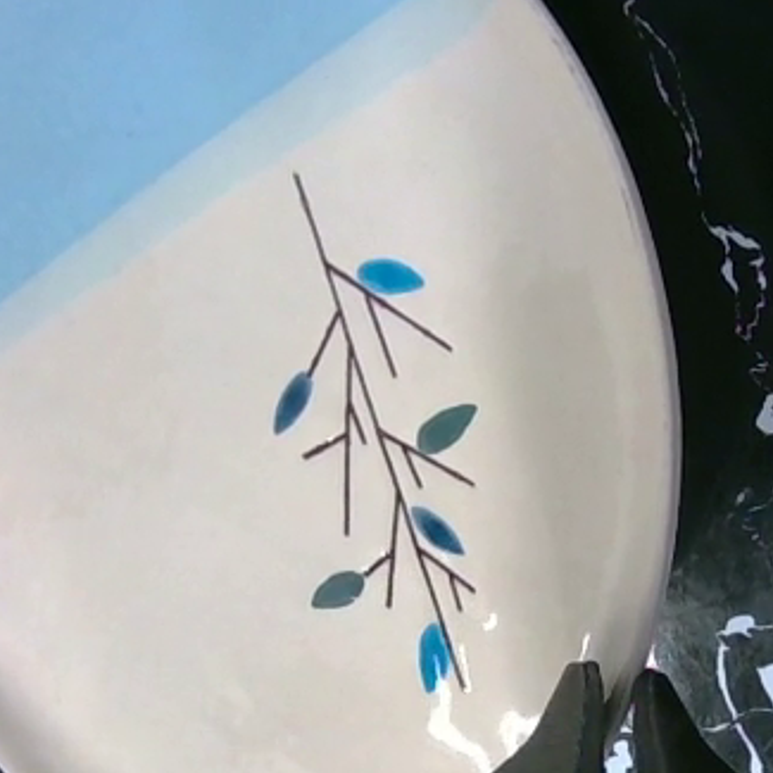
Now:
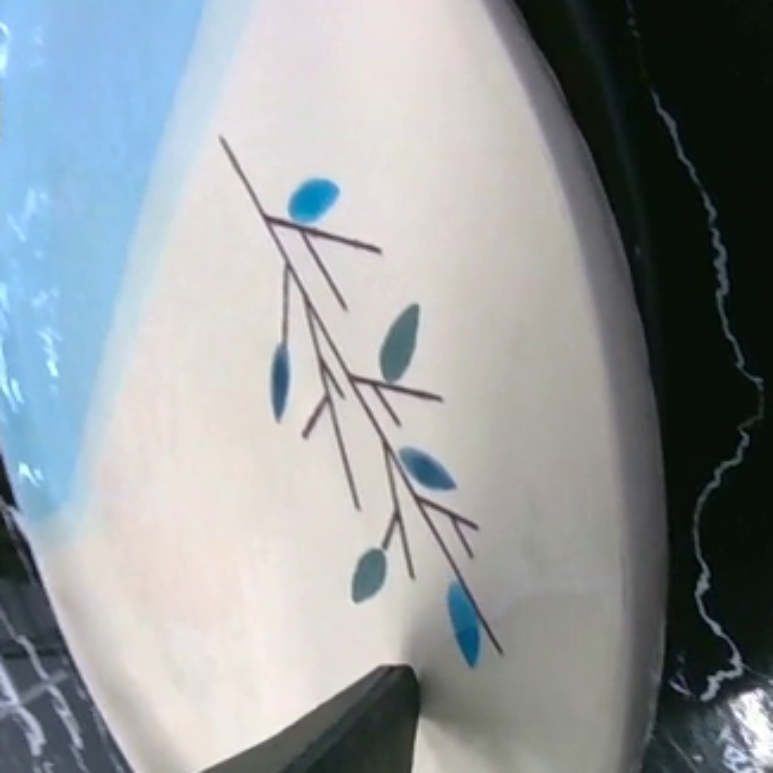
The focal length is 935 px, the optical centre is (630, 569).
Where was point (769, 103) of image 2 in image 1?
[625, 103]
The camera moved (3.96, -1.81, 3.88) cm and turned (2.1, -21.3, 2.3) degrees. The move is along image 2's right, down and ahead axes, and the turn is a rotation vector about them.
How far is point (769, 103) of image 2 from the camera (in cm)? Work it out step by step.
Same point in image 1: (625, 103)
Lens distortion: small
Without the rotation = (625, 103) rotated by (-2.1, 21.3, -2.3) degrees = (966, 110)
Disparity in x = 966 - 769 = 197 px
Pixels from centre = 966 - 630 = 336 px
Depth = (focal length * move right - pixels from centre * move ahead) / disparity = (935 * 3.96 - 336 * 3.88) / 197 = (3702.6 - 1303.68) / 197 = 2398.92 / 197 = 12.2 cm
